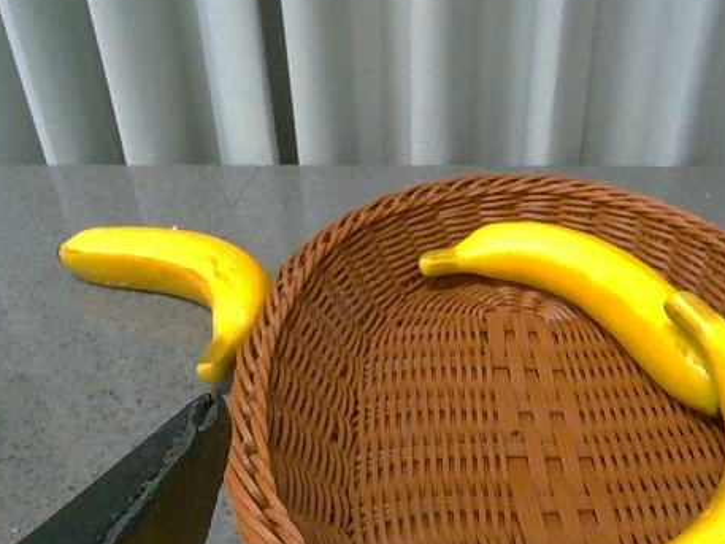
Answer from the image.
### which one is more distant the point at (x=34, y=124) or the point at (x=646, y=286)
point at (x=34, y=124)

### Need depth of the point at (x=121, y=414) from the camera. Report lengths in mm.
340

### Say the depth of the point at (x=502, y=433). Report lengths in mm.
296

### closer to camera: the point at (x=689, y=519) or the point at (x=406, y=92)?
point at (x=689, y=519)

